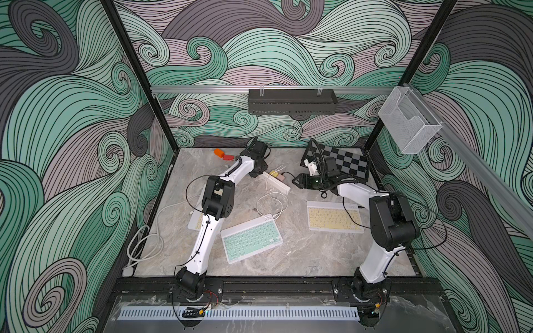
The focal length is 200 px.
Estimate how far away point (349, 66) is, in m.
0.91
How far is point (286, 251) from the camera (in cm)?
84.8
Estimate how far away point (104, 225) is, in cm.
72.0
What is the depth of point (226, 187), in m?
0.65
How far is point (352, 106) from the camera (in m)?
1.07
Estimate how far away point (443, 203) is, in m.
0.76
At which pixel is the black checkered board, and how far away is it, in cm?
(353, 164), 110.9 cm
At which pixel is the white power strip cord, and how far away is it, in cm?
(127, 272), 79.4 cm
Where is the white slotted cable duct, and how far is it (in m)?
(125, 313), 0.709 m
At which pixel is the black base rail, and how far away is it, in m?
(281, 287), 0.770 m
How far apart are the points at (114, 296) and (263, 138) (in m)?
0.97
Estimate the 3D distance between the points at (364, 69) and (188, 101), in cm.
86.3
